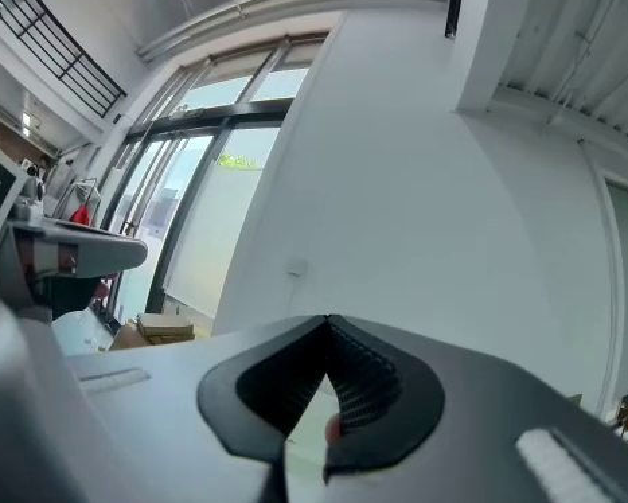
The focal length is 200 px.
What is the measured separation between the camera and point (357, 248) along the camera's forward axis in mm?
950

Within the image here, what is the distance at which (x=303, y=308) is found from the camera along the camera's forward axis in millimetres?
959

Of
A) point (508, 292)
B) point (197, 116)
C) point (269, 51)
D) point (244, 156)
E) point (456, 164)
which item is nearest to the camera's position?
point (508, 292)

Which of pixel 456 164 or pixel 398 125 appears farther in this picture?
pixel 398 125

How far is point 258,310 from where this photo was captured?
1.010 meters

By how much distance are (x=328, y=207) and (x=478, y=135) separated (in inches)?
40.41

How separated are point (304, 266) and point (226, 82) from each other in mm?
3070

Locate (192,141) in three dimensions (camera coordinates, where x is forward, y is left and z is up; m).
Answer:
(1.998, 1.468, 1.246)

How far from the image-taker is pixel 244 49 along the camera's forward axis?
8.190 ft

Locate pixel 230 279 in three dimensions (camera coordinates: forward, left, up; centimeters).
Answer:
(106.1, 44.3, -15.4)

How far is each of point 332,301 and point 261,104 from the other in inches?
77.30

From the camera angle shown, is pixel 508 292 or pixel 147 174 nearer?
pixel 508 292

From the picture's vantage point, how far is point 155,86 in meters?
2.716

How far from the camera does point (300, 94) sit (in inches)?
50.32

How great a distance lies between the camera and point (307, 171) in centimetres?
110.9

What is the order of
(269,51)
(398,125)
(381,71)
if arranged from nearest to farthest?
1. (398,125)
2. (381,71)
3. (269,51)

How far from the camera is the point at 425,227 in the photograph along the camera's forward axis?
34.56 inches

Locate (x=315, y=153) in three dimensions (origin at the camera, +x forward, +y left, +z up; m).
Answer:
(1.121, -0.004, 0.582)

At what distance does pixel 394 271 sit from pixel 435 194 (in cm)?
44.4

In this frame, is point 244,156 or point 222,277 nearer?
point 222,277

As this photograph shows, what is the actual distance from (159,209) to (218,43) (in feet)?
11.216

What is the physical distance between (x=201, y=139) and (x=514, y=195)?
2860 millimetres

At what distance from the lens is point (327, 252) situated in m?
0.984
